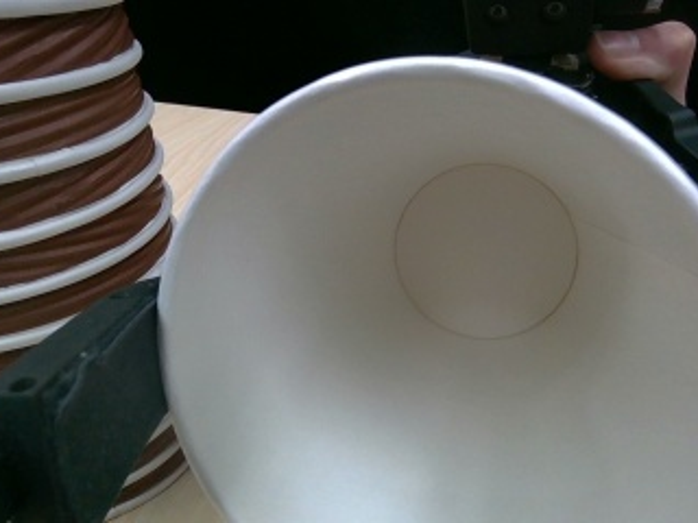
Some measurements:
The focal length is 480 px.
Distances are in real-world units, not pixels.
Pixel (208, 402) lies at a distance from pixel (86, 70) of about 3 inches.
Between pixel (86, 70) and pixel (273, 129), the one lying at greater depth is pixel (86, 70).
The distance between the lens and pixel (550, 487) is 3 inches.
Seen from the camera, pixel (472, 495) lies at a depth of 3 inches.
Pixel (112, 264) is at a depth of 5 inches.
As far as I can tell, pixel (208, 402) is 3 inches from the camera.
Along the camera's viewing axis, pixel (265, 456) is 3 inches out.
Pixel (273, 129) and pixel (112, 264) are 3 inches apart.
